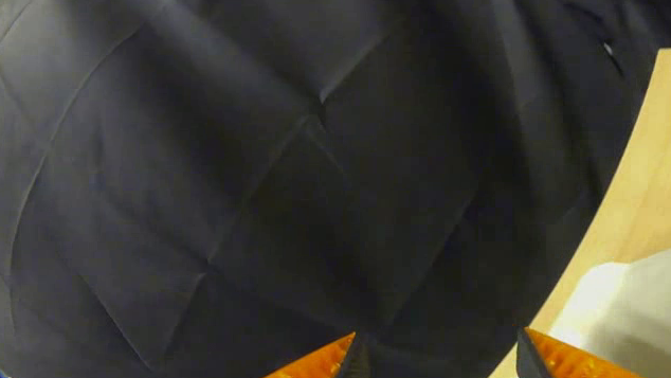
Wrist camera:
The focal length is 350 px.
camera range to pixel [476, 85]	0.699 m.
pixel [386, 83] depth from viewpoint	0.647 m.
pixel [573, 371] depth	0.079 m.
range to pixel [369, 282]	0.679 m.
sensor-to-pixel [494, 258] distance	0.748 m.
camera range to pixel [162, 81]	0.543 m.
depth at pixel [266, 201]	0.611 m.
